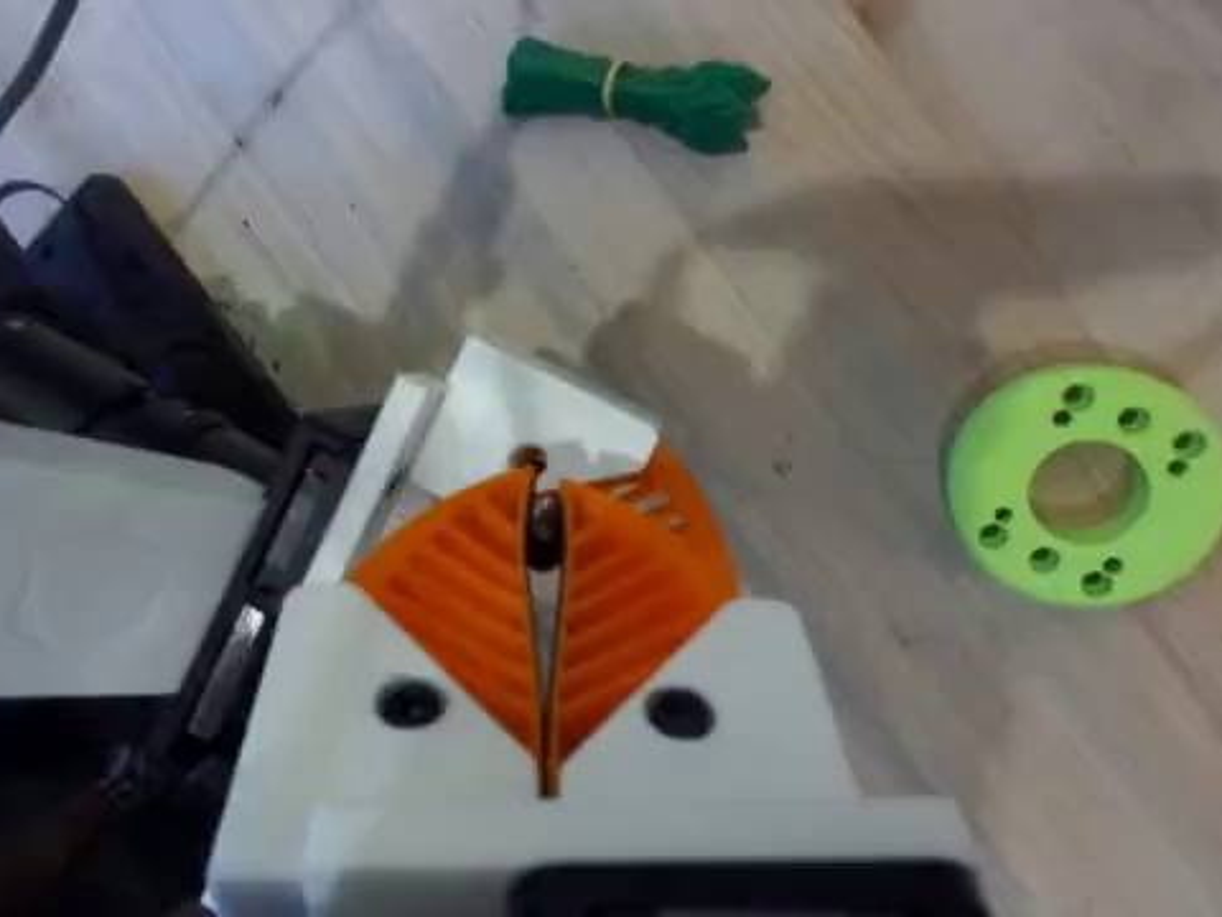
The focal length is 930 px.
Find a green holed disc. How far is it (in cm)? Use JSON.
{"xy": [1098, 564], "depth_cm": 34.1}
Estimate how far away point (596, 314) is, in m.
0.384
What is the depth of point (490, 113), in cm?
37.6
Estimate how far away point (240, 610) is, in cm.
23.7
